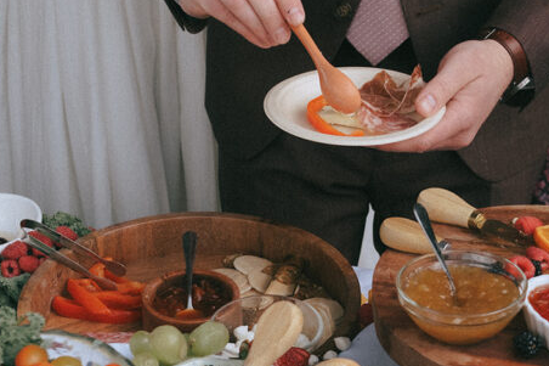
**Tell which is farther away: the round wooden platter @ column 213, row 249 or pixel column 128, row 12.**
pixel column 128, row 12

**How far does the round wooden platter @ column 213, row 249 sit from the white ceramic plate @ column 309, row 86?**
0.24 meters

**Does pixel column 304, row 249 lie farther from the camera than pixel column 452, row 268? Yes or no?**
yes

